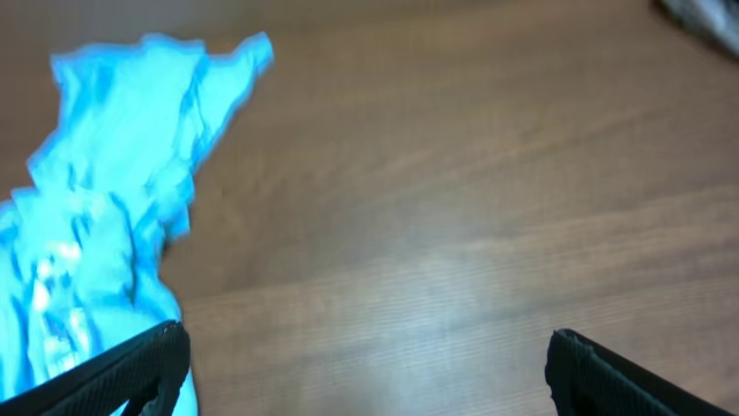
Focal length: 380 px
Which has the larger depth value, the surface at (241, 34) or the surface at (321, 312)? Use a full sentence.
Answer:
Between the surface at (321, 312) and the surface at (241, 34), the one that lies farther from the camera is the surface at (241, 34).
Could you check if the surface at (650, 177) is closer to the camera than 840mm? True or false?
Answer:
true
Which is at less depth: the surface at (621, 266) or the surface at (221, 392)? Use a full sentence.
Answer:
When the surface at (621, 266) and the surface at (221, 392) are compared by distance to the camera, the closer is the surface at (221, 392).
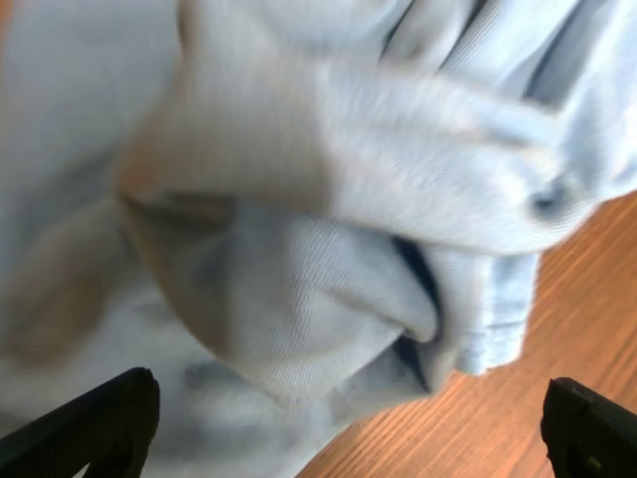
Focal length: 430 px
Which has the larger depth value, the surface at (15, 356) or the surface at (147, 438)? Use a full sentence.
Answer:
Between the surface at (147, 438) and the surface at (15, 356), the one that lies farther from the camera is the surface at (15, 356).
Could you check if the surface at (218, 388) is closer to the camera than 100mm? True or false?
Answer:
false
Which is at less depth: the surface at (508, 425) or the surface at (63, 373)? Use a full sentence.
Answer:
When the surface at (508, 425) and the surface at (63, 373) are compared by distance to the camera, the closer is the surface at (63, 373).
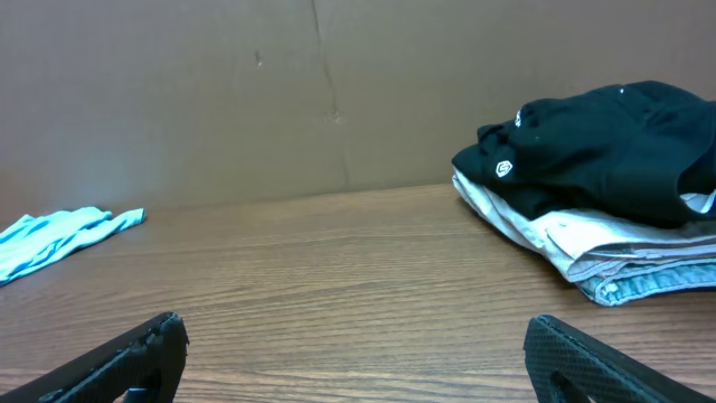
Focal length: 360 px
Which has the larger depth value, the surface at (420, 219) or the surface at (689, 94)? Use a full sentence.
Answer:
Between the surface at (689, 94) and the surface at (420, 219), the one that lies farther from the camera is the surface at (420, 219).
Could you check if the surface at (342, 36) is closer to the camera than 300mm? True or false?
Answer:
false
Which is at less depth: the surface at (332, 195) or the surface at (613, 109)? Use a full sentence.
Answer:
When the surface at (332, 195) and the surface at (613, 109) are compared by distance to the camera, the closer is the surface at (613, 109).
